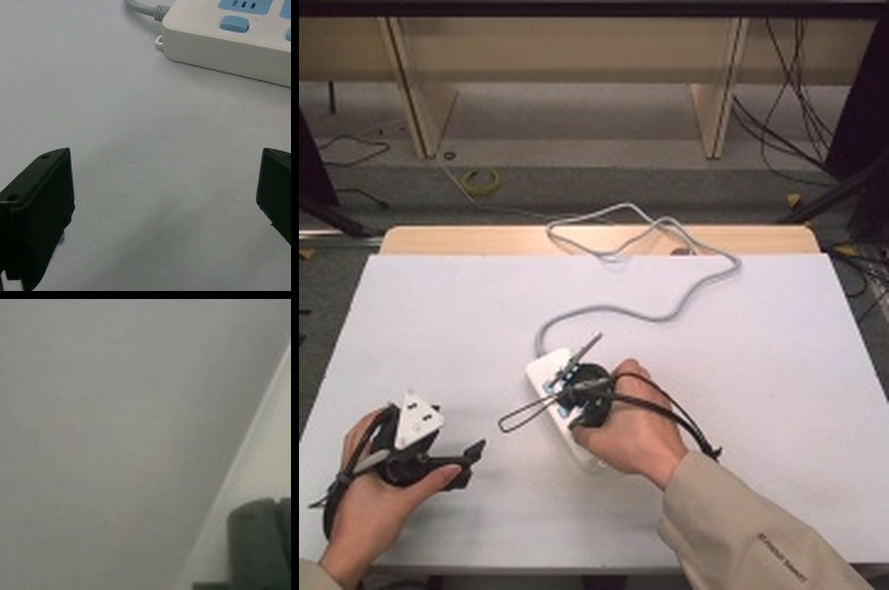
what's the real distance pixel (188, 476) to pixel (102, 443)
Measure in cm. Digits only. 2.2
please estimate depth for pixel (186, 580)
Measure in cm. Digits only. 9.0
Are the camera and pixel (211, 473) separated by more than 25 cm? no
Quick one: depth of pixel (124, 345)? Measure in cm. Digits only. 15.4
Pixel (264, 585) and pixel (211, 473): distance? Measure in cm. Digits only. 6.9
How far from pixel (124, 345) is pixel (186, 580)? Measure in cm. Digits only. 7.8
